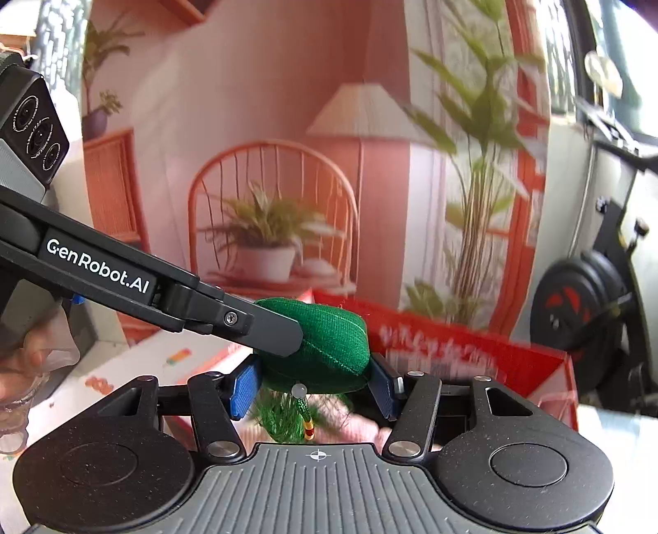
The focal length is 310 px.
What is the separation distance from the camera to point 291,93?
1.855ft

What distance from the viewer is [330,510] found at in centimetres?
4.0

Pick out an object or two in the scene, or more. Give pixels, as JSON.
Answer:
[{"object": "green tassel", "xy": [287, 415]}]

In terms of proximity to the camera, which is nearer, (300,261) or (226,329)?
(226,329)

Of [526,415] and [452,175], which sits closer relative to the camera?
[526,415]

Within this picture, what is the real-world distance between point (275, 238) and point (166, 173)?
0.320 meters

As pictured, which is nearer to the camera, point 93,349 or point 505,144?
point 505,144

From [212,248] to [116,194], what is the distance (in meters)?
0.320

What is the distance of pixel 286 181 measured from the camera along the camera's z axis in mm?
657

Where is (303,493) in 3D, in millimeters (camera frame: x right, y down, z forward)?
(-2, 35, 44)

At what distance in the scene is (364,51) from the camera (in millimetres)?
511

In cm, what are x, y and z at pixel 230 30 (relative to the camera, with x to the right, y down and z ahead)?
(-19.0, -58.2, 49.4)

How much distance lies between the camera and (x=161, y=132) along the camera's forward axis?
60.5 centimetres

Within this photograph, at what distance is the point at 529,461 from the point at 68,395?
54.0cm

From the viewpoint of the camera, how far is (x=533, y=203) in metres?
0.620

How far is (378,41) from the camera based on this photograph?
1.627 ft

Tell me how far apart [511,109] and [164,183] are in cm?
86.5

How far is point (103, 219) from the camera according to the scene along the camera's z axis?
27.65 inches
